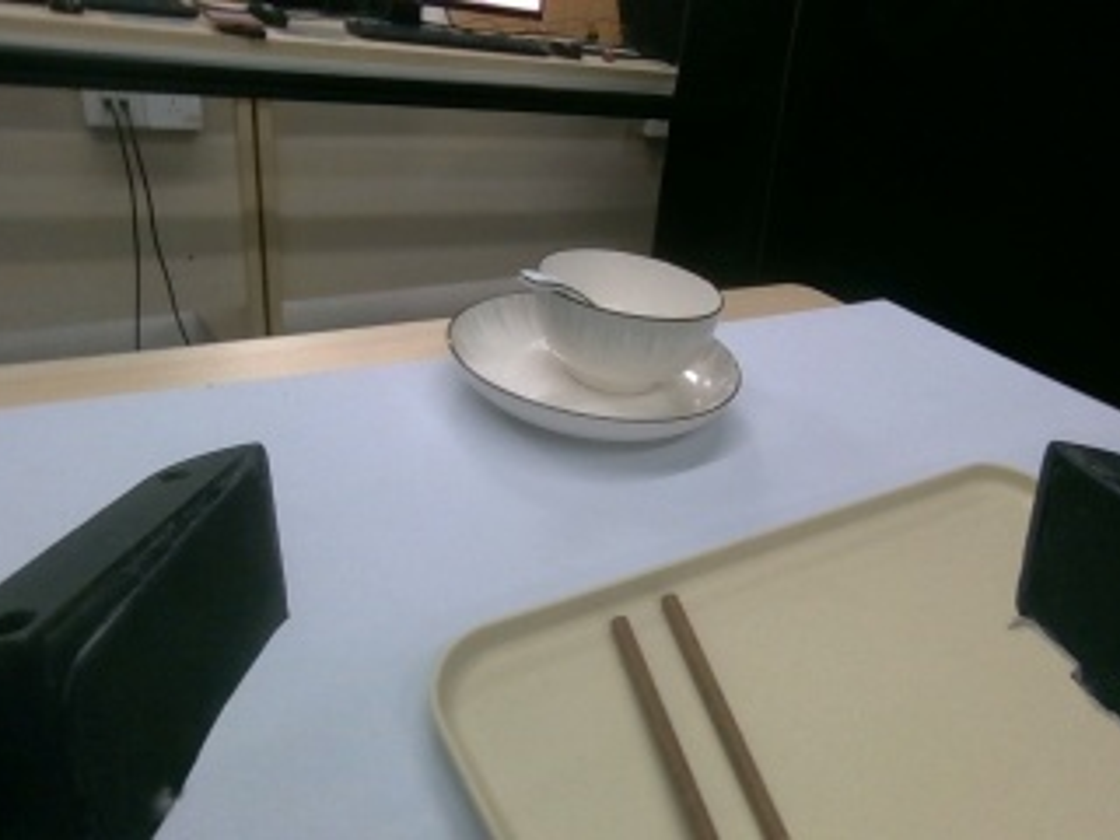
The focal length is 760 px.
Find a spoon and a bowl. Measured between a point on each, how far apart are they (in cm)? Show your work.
Spoon: at (533, 278), depth ≈ 40.5 cm
Bowl: at (628, 337), depth ≈ 41.9 cm
Difference across the image ≈ 5.9 cm
Depth difference = 41.9 − 40.5 = 1.4 cm
Distance = √(difference across the image² + depth difference²) = √(5.9² + 1.4²) = 6.1 cm
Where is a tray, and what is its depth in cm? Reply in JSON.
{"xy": [925, 729], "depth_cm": 28.5}
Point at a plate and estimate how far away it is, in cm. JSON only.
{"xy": [498, 348], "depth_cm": 49.4}
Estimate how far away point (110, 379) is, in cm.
45.9
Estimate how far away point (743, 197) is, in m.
1.427
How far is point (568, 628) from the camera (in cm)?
30.1
